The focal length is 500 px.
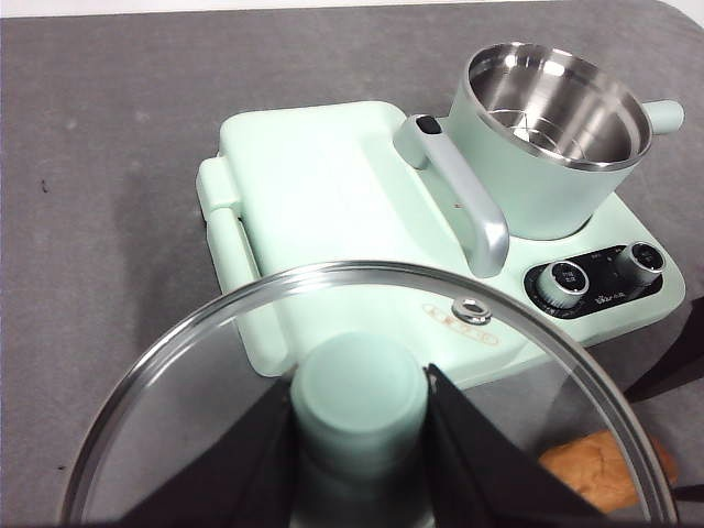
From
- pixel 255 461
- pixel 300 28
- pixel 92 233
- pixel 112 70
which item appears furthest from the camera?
pixel 300 28

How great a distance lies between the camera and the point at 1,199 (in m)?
0.418

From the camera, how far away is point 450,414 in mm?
93

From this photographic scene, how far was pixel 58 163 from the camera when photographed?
0.452 m

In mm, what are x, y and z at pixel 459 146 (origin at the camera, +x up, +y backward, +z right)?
(95, -404, 80)

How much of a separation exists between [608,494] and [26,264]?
0.414 meters

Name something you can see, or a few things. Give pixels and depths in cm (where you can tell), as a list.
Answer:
- glass lid (362,385)
- small steamer (550,138): 46.2 cm

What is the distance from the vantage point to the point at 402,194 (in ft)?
1.261

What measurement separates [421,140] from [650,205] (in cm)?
34.7

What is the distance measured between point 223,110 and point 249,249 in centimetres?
25.2

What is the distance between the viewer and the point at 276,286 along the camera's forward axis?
0.614 feet

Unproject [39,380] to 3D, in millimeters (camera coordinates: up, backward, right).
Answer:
(-78, -338, -216)

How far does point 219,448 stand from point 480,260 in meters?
0.276

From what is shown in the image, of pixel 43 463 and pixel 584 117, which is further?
pixel 584 117

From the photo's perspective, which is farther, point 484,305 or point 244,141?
point 244,141

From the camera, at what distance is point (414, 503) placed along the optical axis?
11.0 centimetres

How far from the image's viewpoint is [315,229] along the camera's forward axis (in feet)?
1.139

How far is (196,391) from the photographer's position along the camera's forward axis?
6.62 inches
